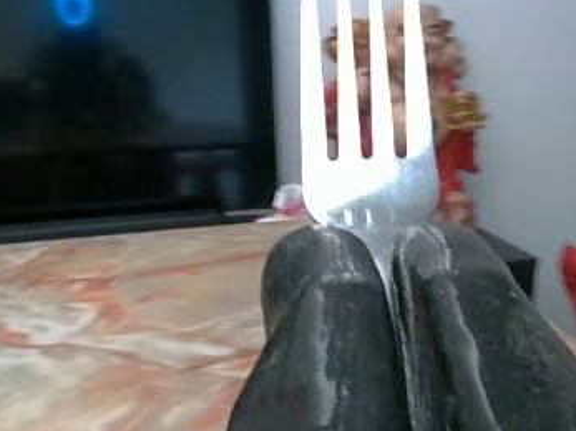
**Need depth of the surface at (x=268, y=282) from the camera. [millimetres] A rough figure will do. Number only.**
88

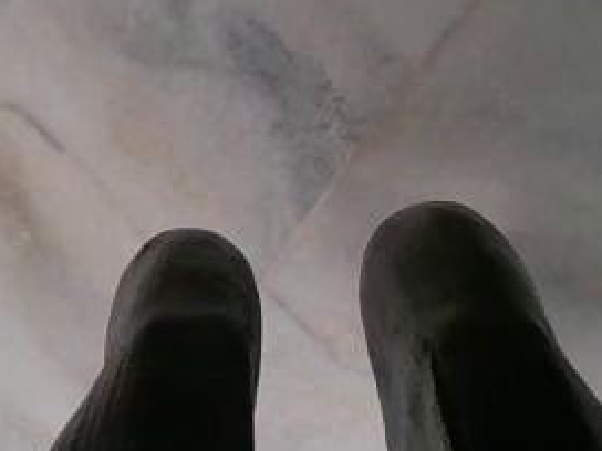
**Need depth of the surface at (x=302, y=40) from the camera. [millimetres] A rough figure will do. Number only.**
652

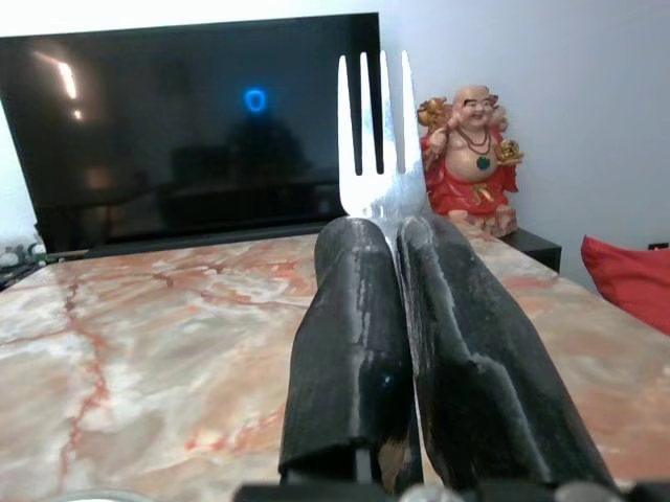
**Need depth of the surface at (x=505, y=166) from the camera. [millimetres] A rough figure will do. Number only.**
1350

